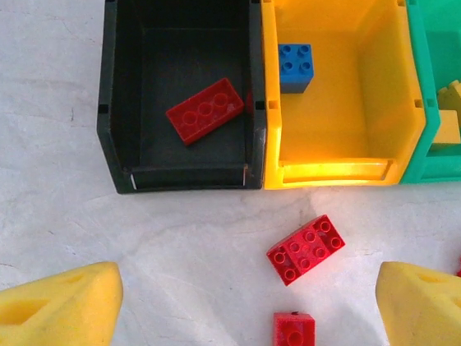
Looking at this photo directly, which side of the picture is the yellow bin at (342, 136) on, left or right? right
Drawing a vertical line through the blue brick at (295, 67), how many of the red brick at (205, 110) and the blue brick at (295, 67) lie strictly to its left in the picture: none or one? one
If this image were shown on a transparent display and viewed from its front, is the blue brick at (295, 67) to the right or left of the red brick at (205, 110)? right
